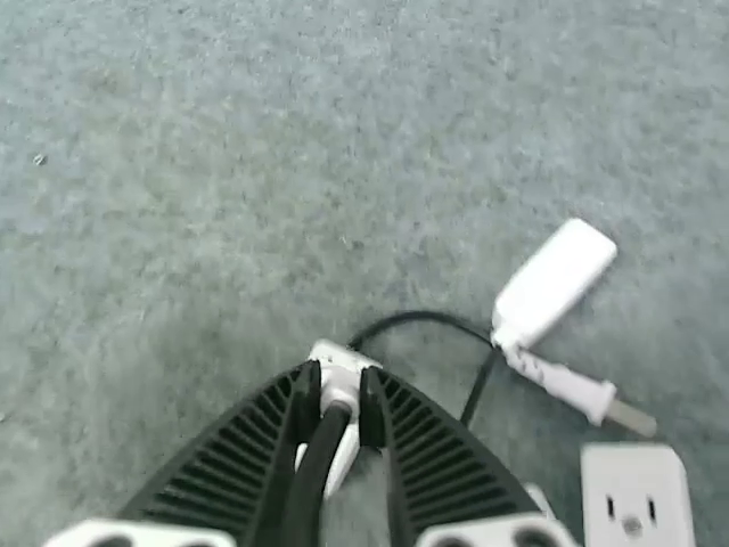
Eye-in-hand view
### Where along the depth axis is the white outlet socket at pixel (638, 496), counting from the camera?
17.0 centimetres

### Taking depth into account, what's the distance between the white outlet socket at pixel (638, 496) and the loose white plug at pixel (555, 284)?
7.6 centimetres

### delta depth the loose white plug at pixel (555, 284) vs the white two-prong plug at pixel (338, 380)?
6.7 centimetres

